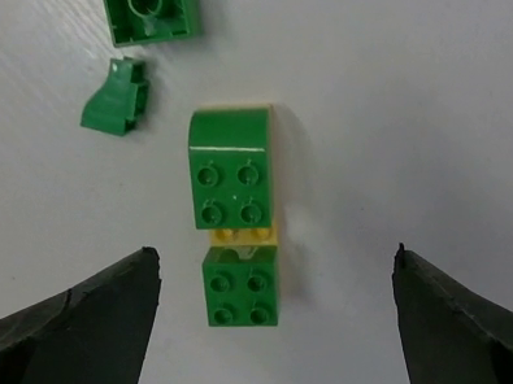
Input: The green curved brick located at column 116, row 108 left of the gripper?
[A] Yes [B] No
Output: A
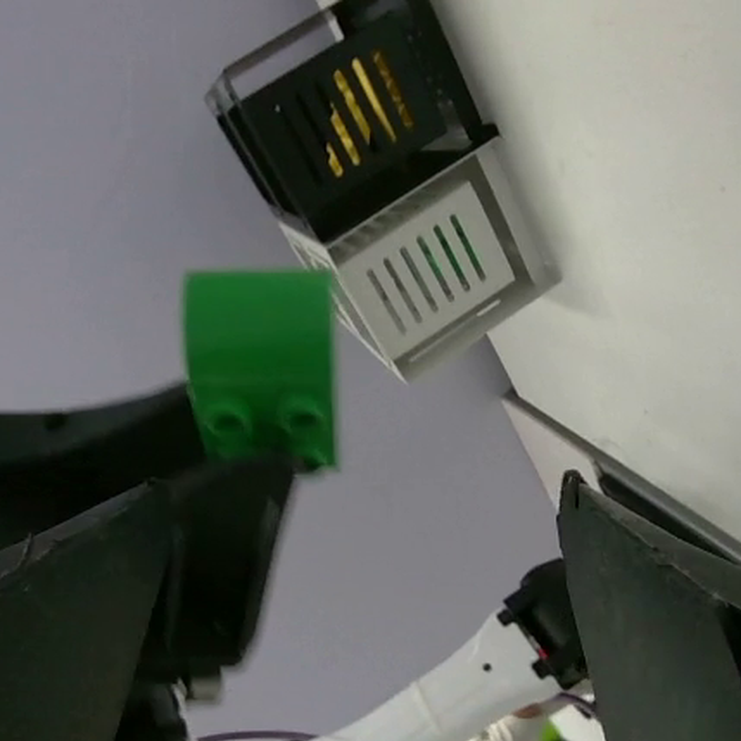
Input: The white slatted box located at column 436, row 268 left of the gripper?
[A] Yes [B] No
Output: B
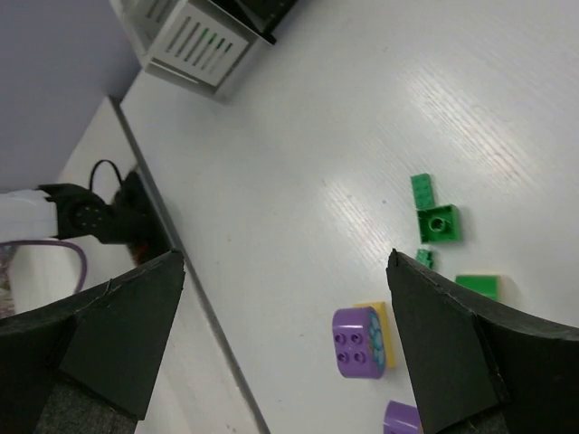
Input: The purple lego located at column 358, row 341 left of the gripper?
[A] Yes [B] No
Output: B
